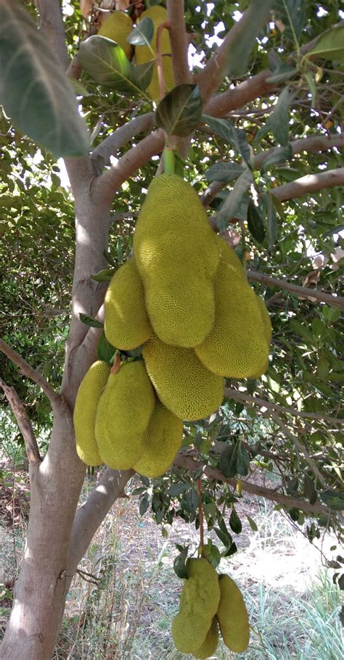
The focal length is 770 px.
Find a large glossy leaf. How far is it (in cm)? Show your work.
Position in the image: (107, 64)
Edges: (83, 41), (141, 93)
Apparent size = √((141 - 83)² + (93 - 41)²) = 78 px
Physical size ≈ 14.2 cm
Distance = focal length · physical size / apparent size = 770 · 14.2 / 78 = 140.2 cm
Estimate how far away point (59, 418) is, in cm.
199.7
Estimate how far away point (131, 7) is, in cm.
190.1
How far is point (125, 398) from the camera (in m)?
1.578
